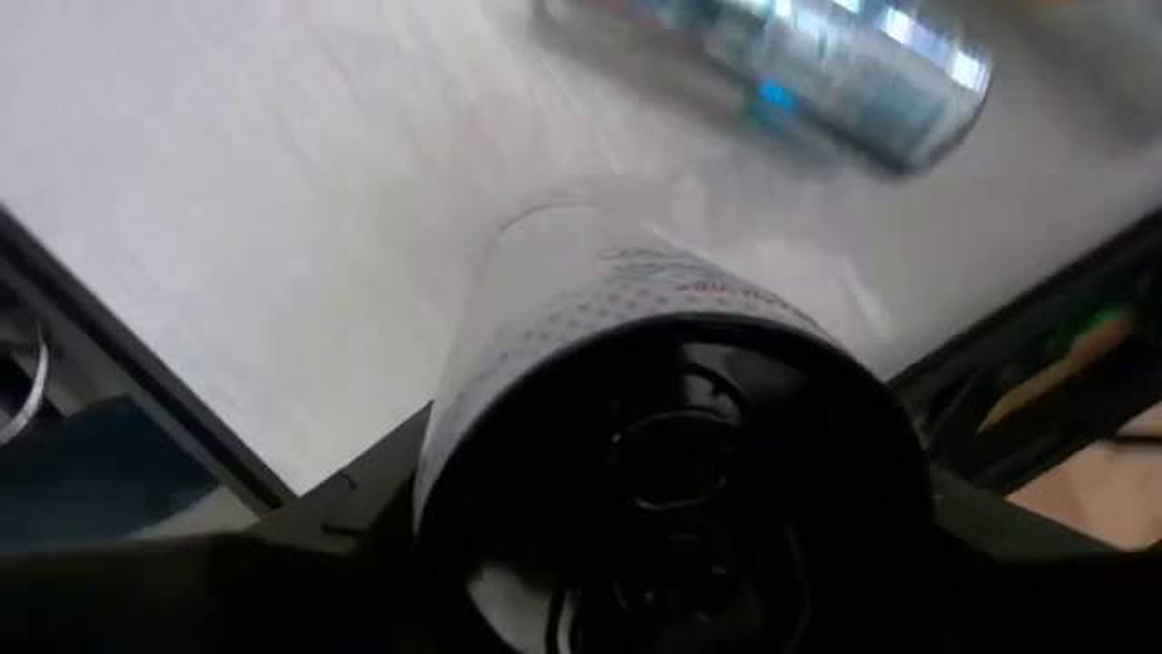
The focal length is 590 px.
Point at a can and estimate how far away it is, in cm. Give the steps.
Pixel: (672, 475)
Edges: (429, 427), (910, 427)
Apparent size = 910 − 429 = 481 px
Physical size ≈ 6.0 cm
Depth = focal length × physical size / apparent size = 590 × 6.0 / 481 = 7.4 cm
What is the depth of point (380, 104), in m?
0.199
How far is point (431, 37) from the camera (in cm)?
19.5
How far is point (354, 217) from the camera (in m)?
0.210
